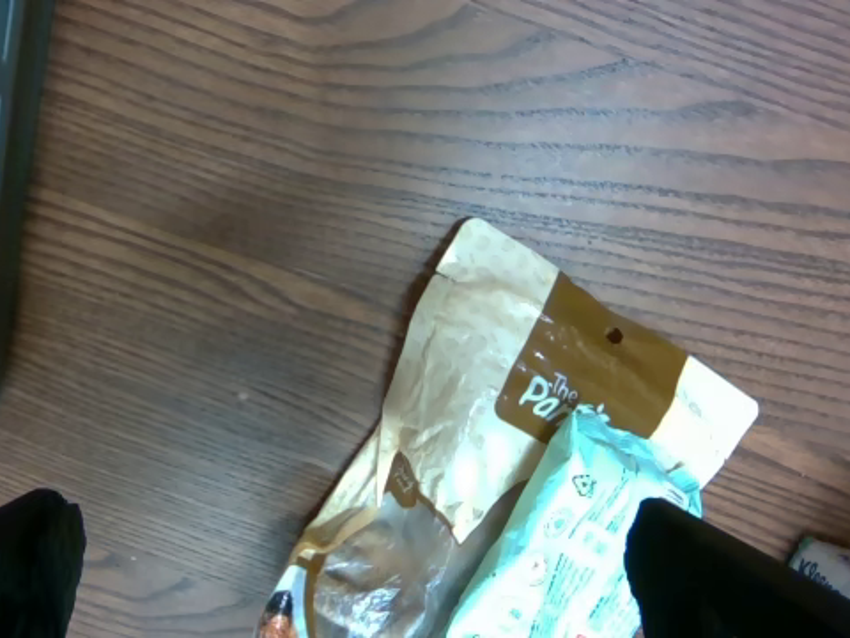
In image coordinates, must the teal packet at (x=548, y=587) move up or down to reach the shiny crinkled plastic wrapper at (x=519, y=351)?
Up.
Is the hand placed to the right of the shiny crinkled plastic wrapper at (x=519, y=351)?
No.
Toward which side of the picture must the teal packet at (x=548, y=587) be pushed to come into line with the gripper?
Left.
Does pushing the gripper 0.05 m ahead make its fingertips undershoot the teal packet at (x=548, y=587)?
Yes.
